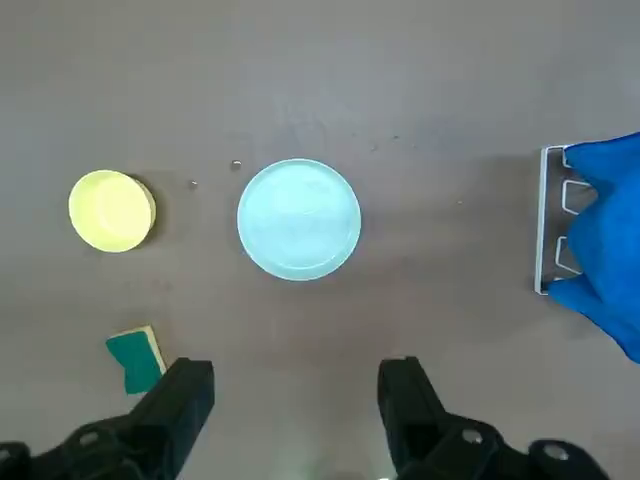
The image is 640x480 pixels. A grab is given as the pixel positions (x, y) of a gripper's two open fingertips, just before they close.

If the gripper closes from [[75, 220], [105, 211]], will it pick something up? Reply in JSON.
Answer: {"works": true}

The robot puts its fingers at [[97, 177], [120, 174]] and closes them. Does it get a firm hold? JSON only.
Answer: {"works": false, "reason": "too_narrow"}

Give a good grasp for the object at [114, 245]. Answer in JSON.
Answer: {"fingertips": [[104, 163], [113, 187]]}

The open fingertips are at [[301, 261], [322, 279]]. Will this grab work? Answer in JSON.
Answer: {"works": false, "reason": "slips"}

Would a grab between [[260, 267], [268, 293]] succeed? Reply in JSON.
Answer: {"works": false, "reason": "finger_hits_object"}

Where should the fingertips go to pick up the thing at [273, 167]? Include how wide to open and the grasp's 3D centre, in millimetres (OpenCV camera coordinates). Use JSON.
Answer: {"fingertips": [[337, 237], [359, 248]], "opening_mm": 39, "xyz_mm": [39, -2, 596]}

